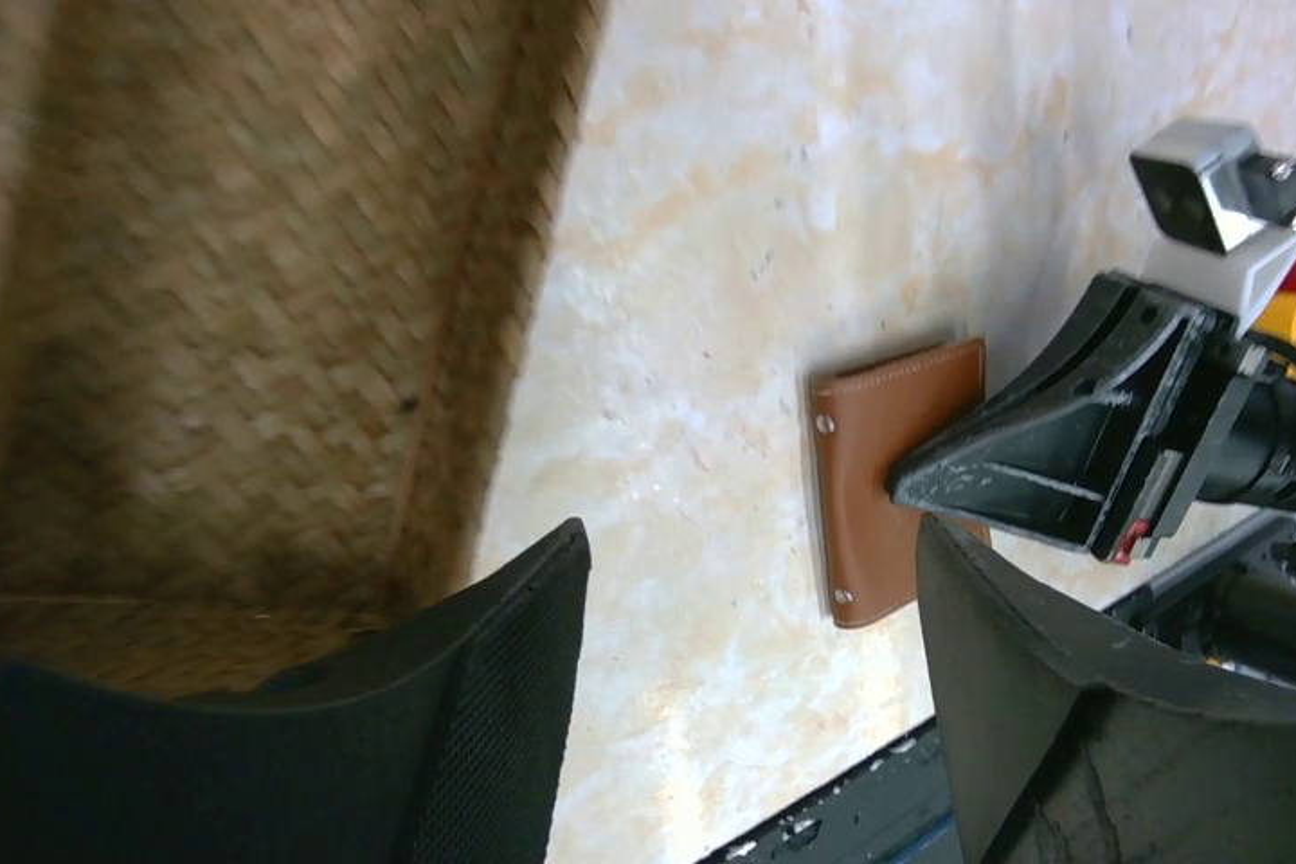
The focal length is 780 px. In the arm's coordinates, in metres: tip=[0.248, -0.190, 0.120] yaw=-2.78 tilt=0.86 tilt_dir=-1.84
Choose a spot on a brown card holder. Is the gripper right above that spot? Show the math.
Brown card holder: pixel (886, 405)
Going straight down, the gripper lands at: (553, 431)
Offset right in the image ≈ 0.124 m
Offset up in the image ≈ -0.002 m
Image right, in the arm's axes = (cos(yaw), sin(yaw)) = (cos(-2.78), sin(-2.78)) = (-0.935, -0.354)
Image up, in the arm's axes = (-sin(yaw), cos(yaw)) = (0.354, -0.935)
Move = offset right × image right + offset up × image up = 0.124 × (-0.935, -0.354) + (-0.002) × (0.354, -0.935) = (-0.117, -0.042) m
Goal = tip + move = (0.248, -0.190) + (-0.117, -0.042) = (0.131, -0.232) m
Length of the move = √((-0.117)² + (-0.042)²) = 0.124 m
Lined up (within 0.02 m)? 0.124 ≥ 0.02, so no
